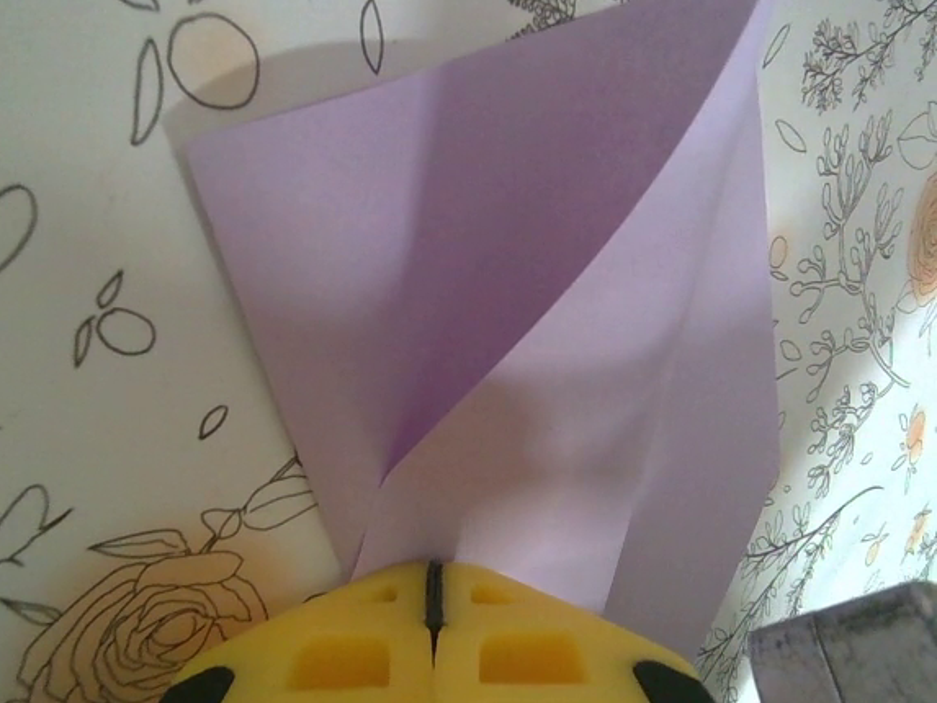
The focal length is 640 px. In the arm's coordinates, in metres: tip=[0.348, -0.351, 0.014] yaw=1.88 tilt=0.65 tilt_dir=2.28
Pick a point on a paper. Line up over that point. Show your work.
Paper: at (499, 277)
Spot straight below the gripper: (426, 590)
Error right in the image ≈ 0.008 m
Error up in the image ≈ 0.046 m
Image right, in the arm's axes = (cos(yaw), sin(yaw)) = (cos(1.88), sin(1.88)) = (-0.304, 0.953)
Image up, in the arm's axes = (-sin(yaw), cos(yaw)) = (-0.953, -0.304)
Move = error right * image right + error up * image up = 0.008 * (-0.304, 0.953) + 0.046 * (-0.953, -0.304) = (-0.046, -0.006) m
New position = tip + move = (0.348, -0.351) + (-0.046, -0.006) = (0.302, -0.357) m
Distance to move = sqrt((-0.046)^2 + (-0.006)^2) = 0.046 m
Lined up already (within 0.02 m)? 0.046 >= 0.02, so no
